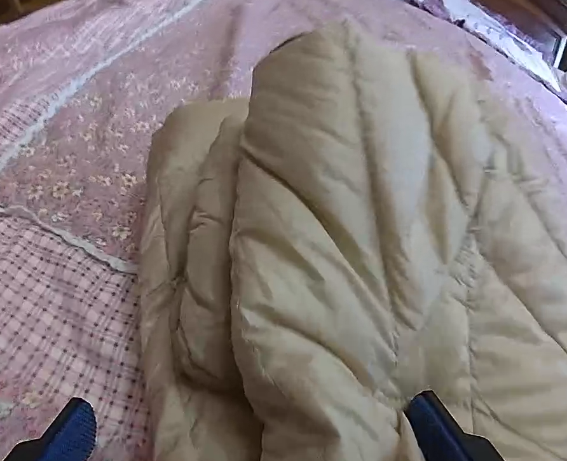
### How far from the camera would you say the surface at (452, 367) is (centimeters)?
It's roughly 10.5 centimeters from the lens.

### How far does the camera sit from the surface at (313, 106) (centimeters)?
That's 11.3 centimeters.

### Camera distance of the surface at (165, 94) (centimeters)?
It's roughly 30.1 centimeters from the lens.

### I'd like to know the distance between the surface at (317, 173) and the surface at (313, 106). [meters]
Roughly 0.023 meters.

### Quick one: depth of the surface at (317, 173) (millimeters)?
105 millimeters, roughly.

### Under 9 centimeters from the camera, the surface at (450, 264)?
no

